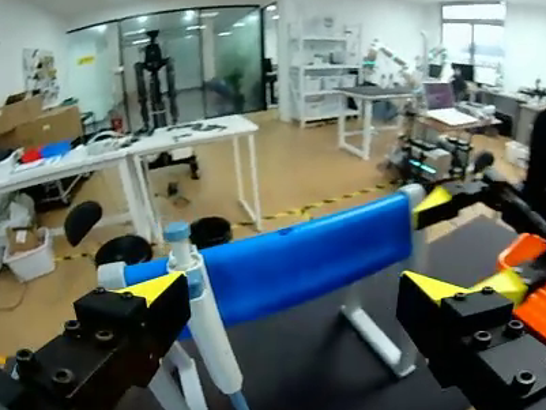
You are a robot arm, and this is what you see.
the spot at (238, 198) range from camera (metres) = 2.5
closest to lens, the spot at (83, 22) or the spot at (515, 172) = spot at (515, 172)
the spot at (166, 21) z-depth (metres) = 4.5
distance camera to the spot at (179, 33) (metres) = 4.6
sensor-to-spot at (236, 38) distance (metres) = 5.1
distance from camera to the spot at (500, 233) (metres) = 0.6
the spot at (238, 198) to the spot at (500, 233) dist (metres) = 2.1
